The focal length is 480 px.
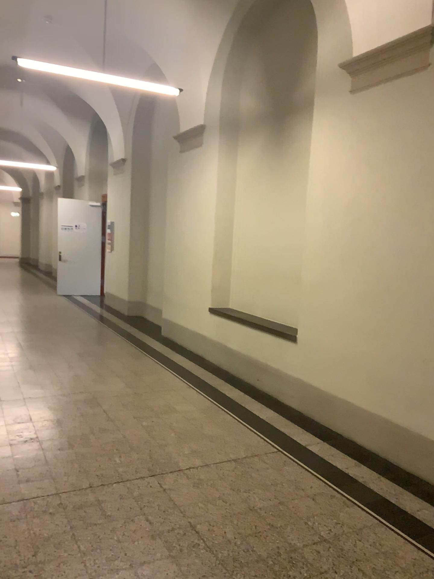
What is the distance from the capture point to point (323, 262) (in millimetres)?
4297

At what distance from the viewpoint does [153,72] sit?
488 centimetres

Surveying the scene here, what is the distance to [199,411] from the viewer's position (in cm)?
434

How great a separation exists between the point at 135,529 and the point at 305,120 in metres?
3.49

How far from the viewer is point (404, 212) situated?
136 inches

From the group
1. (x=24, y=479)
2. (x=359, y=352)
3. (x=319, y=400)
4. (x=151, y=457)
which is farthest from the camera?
(x=319, y=400)

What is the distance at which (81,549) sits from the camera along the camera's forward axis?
94.0 inches

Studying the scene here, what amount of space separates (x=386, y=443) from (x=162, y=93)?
370cm

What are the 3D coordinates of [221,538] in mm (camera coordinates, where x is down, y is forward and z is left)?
(1329, 2520, -28)

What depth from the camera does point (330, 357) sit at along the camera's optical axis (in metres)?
4.21

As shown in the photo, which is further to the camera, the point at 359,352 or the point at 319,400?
the point at 319,400

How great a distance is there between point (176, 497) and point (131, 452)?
26.5 inches

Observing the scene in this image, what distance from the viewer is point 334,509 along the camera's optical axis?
9.36 feet

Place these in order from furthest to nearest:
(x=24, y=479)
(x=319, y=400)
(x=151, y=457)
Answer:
(x=319, y=400) > (x=151, y=457) > (x=24, y=479)

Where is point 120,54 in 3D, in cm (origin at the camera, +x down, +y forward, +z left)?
(-219, 462, 92)

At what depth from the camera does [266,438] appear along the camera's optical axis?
3.84 metres

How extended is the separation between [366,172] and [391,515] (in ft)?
8.01

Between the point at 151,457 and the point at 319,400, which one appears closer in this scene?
the point at 151,457

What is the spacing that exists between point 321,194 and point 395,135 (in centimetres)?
90

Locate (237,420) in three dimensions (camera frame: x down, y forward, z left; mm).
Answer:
(1187, 4176, -183)

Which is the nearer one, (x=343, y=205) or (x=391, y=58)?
(x=391, y=58)

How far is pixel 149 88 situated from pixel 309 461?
11.8 ft

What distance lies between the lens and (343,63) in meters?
3.95
